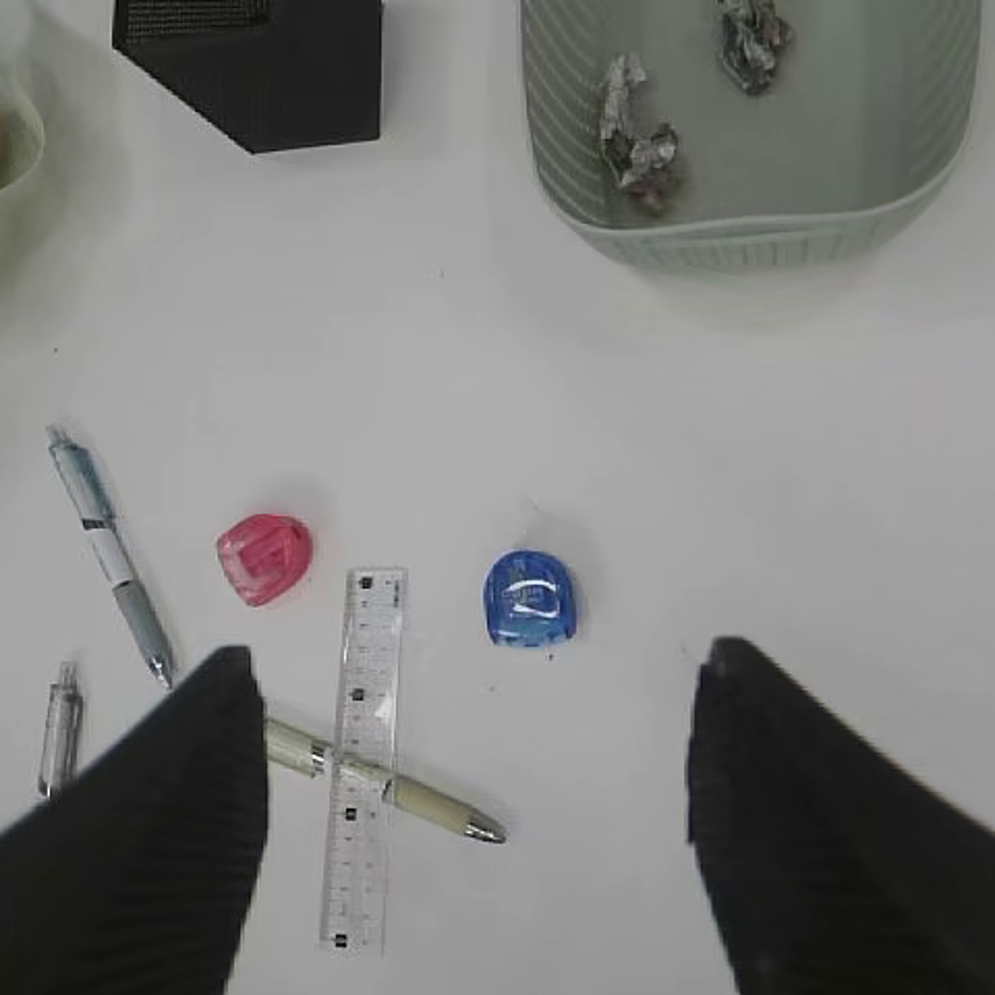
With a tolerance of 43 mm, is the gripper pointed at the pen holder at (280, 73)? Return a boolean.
false

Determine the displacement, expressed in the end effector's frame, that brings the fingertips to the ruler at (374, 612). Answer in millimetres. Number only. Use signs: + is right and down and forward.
-39, 183, 295

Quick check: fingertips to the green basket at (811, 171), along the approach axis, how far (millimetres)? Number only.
335

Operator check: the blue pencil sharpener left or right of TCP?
right

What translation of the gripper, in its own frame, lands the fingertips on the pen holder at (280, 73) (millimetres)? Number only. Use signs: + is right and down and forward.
-72, -43, 357

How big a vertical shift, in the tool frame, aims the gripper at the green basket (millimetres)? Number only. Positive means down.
-6

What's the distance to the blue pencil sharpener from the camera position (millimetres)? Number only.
426

